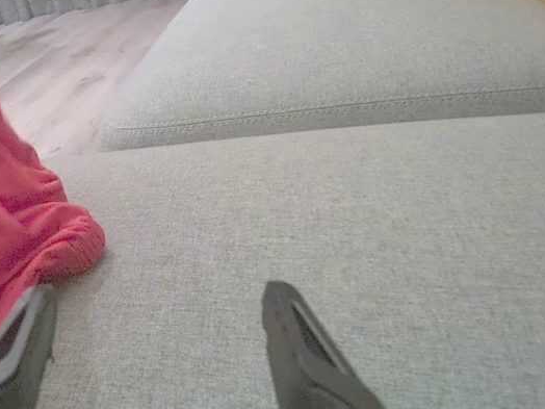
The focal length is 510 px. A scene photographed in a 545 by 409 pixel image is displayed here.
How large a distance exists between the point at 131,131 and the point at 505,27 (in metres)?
0.409

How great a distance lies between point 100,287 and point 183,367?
0.218 feet

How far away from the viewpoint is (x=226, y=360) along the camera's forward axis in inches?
7.39

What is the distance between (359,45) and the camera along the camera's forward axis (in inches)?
23.87

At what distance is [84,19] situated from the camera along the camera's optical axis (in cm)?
316.7

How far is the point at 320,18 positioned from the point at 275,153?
410mm

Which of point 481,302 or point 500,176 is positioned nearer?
point 481,302

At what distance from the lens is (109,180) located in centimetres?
33.4

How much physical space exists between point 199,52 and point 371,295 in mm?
526

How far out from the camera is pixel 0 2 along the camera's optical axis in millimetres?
3510

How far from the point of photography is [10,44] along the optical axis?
287.5 centimetres

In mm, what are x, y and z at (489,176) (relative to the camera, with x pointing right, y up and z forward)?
(109, 13, 298)

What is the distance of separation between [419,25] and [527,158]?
0.364 m

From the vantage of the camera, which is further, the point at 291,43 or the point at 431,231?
the point at 291,43

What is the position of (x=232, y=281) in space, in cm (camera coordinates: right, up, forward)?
(-1.7, -3.4, 22.7)

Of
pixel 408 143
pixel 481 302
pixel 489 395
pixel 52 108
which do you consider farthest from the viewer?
pixel 52 108

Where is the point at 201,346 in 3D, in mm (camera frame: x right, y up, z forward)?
(-27, -55, 194)

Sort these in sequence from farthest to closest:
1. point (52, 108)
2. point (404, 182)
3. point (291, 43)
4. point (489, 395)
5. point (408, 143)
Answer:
point (52, 108) > point (291, 43) > point (408, 143) > point (404, 182) > point (489, 395)

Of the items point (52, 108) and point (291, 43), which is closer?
point (291, 43)

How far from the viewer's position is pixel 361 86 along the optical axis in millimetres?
554

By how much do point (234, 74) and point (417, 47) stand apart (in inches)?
7.39

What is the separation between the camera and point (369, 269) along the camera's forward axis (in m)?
0.230

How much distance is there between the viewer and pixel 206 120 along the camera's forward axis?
55.4 cm
